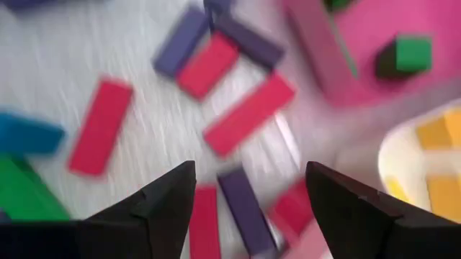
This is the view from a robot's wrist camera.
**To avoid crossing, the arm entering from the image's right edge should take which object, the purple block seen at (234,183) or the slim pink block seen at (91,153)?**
the purple block

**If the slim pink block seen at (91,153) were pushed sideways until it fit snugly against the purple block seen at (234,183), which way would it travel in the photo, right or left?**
right

